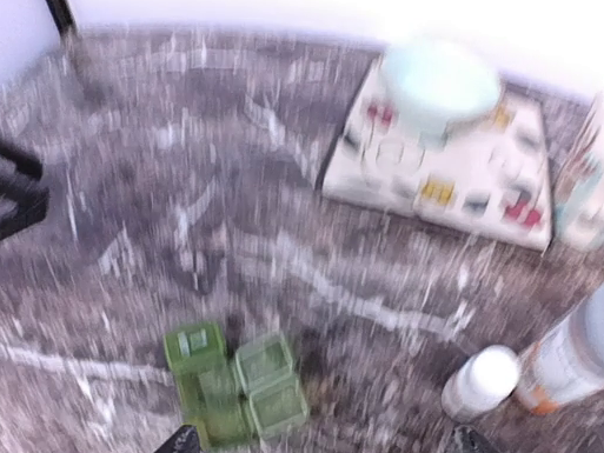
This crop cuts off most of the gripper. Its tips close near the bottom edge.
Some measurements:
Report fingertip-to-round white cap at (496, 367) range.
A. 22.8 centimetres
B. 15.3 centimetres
B. 15.3 centimetres

